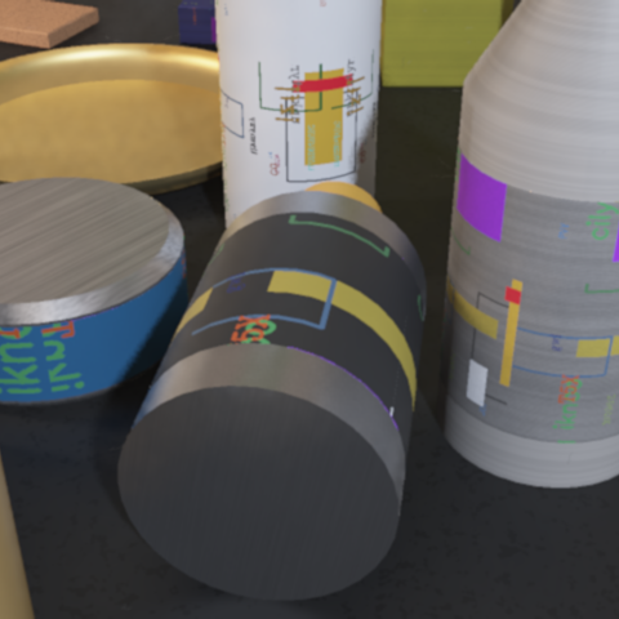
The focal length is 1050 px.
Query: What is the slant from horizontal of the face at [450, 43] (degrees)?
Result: 90 deg.
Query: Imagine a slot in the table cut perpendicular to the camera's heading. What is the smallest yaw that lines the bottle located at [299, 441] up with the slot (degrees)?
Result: 81 deg.
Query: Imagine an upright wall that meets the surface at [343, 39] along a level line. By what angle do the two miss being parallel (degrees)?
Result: 0 deg.
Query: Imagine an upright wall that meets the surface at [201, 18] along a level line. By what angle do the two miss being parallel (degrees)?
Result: 0 deg.
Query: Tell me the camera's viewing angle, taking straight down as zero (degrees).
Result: 57 deg.
